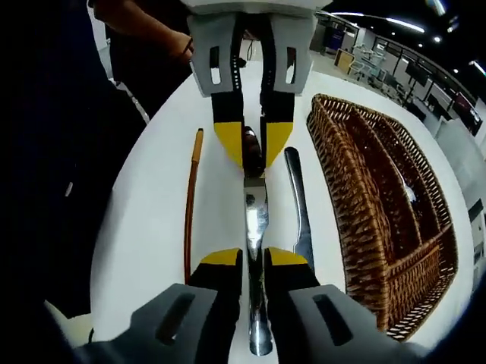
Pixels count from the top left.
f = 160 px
Input: Measure the straight-line distance from the spot at pixel (x=267, y=251) to the knife at (x=256, y=217). (in centimetres)
Output: About 3.1 cm, straight-line.
Input: Give the depth of the knife at (x=256, y=217) relative to the camera. (in centimetres)
Output: Close to 12.4 cm.
Input: distance camera the spot at pixel (x=345, y=226)
(in centimetres)
Output: The camera is 13.7 cm from the spot at pixel (x=345, y=226).
Input: In this picture, how far from the camera is the spot at pixel (x=318, y=162) in centimetres?
Output: Its depth is about 20.2 cm.
Input: The spot at pixel (x=338, y=95) is it farther from camera than the spot at pixel (x=188, y=107)? (yes/no)
Output: yes
Input: Depth ordering question: the spot at pixel (x=267, y=251) in front of the spot at pixel (x=183, y=202) relative to the camera? (yes/no)
Output: yes
